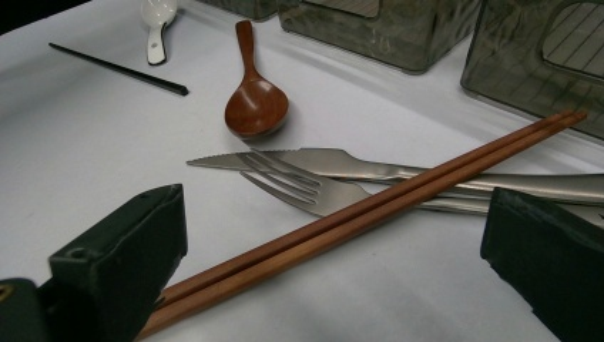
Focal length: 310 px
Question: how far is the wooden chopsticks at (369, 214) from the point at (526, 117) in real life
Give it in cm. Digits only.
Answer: 11.2

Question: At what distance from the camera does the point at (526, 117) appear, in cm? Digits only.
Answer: 17.0

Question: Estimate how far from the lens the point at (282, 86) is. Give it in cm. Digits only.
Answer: 22.9

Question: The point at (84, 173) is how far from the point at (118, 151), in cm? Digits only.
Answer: 2.5

